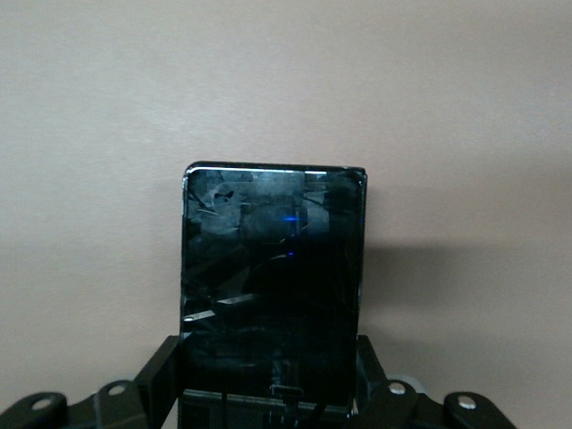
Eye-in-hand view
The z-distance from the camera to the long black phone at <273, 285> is 0.13 metres.
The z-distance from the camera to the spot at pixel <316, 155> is 0.17 metres.
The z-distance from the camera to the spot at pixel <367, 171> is 0.17 metres.
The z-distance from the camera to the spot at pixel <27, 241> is 0.17 metres.
